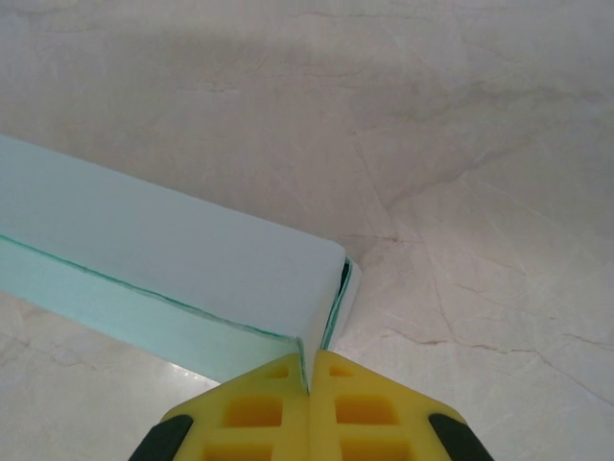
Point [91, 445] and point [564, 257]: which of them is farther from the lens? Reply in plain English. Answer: Point [91, 445], it's more distant.
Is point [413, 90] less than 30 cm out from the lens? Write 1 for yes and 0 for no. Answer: 1
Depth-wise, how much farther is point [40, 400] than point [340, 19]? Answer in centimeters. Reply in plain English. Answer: Around 4.2 cm deeper.
